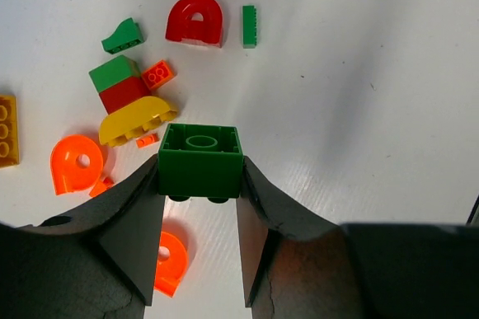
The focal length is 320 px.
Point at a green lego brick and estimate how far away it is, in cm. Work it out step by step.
Position in the image: (201, 157)
Edge pixels: (158, 161), (243, 164)
Apparent span = sqrt((243 - 158)**2 + (164 - 161)**2) = 85 px
Actual span ~ 3.2 cm
Depth = focal length * actual span / apparent span = 320 * 3.2 / 85 = 12.0 cm
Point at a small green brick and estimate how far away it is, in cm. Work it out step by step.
Position in the image: (249, 10)
Edge pixels: (250, 5), (250, 48)
Apparent span = 48 - 5 = 43 px
Actual span ~ 3.4 cm
Depth = focal length * actual span / apparent span = 320 * 3.4 / 43 = 25.3 cm
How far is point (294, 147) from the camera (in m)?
0.273
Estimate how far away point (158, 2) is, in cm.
28.3
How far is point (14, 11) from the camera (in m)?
0.297
